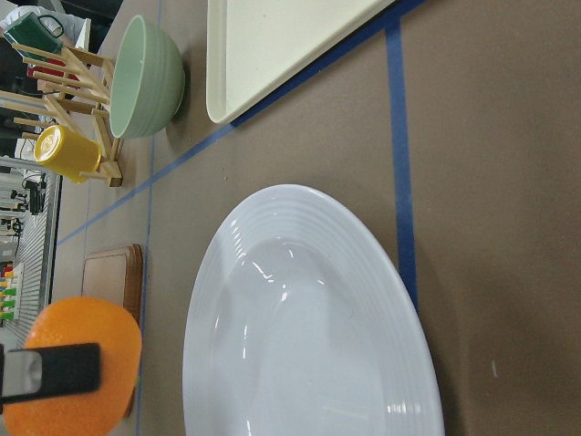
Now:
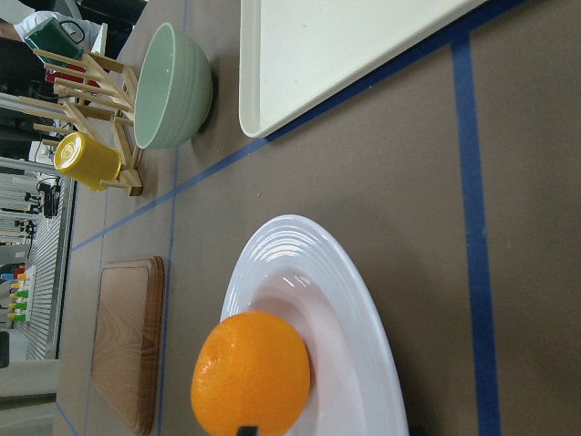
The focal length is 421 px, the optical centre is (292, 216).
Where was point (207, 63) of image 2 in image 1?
[179, 55]
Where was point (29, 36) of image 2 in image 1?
[8, 31]
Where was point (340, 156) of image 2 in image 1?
[295, 137]
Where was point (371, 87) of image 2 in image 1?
[320, 71]
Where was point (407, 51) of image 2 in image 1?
[350, 37]
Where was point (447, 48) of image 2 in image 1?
[382, 33]
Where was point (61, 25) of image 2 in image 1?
[40, 19]
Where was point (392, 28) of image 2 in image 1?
[337, 16]
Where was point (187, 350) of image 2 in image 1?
[163, 331]
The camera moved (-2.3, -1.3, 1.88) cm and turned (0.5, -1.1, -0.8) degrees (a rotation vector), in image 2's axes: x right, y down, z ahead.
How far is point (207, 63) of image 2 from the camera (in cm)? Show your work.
In image 1: (179, 55)
Lens distortion: small
Corrected for the turn = (179, 55) rotated by (-0.5, 1.1, 0.8) degrees = (190, 58)
Disparity in x = 190 − 207 = -17 px
Pixels from centre = 190 − 292 = -102 px
Depth = (focal length × move right − pixels from centre × move ahead) ÷ disparity = (421 × (-2.3) − (-102) × 1.88) ÷ (-17) = (-968.3 − (-191.76)) ÷ (-17) = -776.54 ÷ (-17) = 45.7 cm
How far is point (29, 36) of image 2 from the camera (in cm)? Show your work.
In image 1: (8, 31)
Lens distortion: small
Corrected for the turn = (8, 31) rotated by (-0.5, 1.1, 0.8) degrees = (23, 34)
Disparity in x = 23 − 29 = -6 px, too small to triangulate
Depth ≈ 70.3 cm
